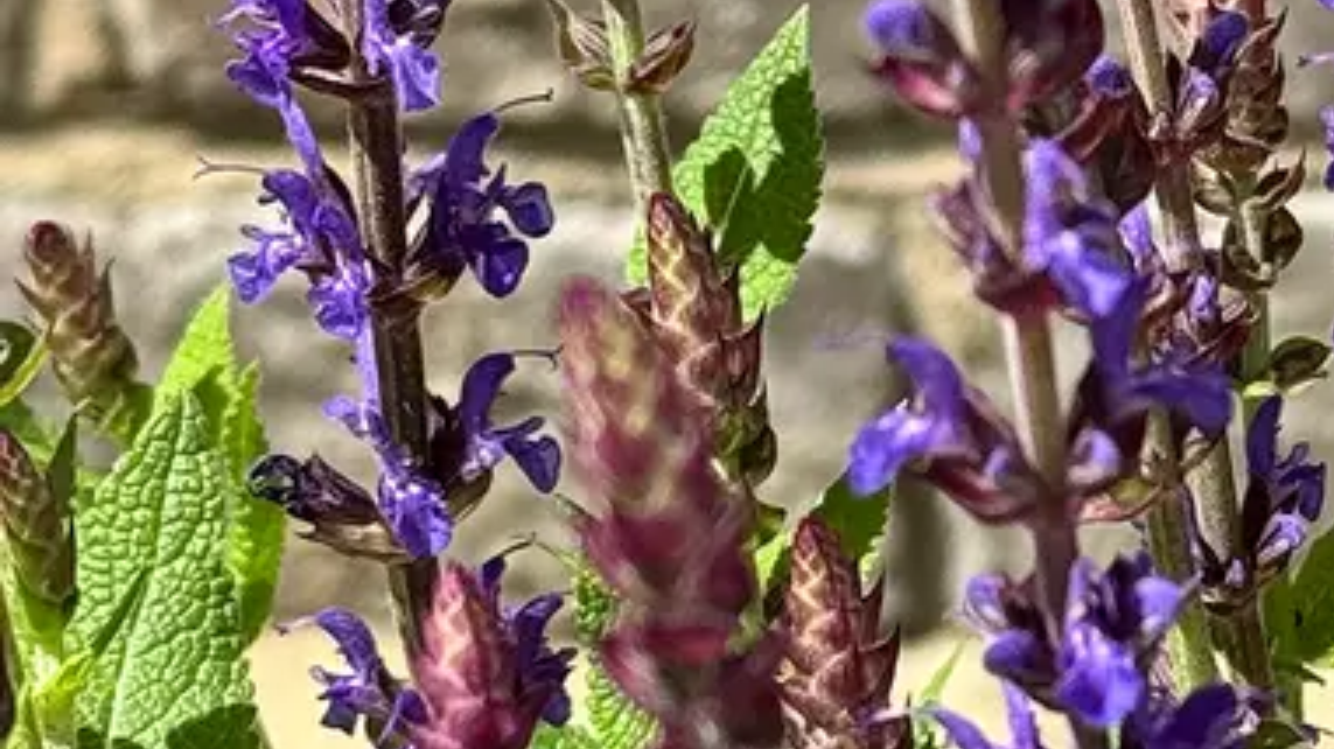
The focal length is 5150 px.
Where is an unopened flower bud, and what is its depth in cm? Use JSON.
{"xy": [82, 330], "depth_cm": 60.8}
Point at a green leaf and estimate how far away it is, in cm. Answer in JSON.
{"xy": [159, 670], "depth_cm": 54.3}
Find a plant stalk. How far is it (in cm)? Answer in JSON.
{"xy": [1209, 463], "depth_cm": 56.1}
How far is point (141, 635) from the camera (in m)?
0.544
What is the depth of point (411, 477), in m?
0.537
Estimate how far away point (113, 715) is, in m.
0.544
